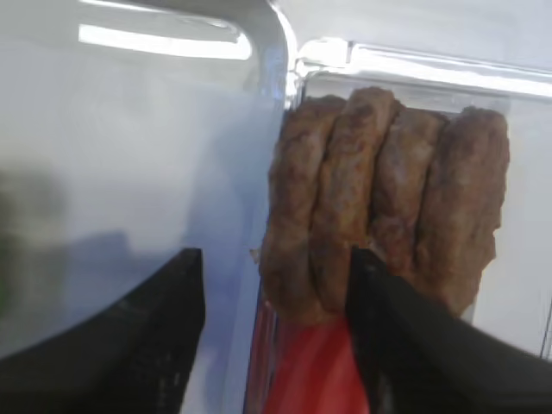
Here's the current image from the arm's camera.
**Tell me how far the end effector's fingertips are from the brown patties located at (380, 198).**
2.1 in.

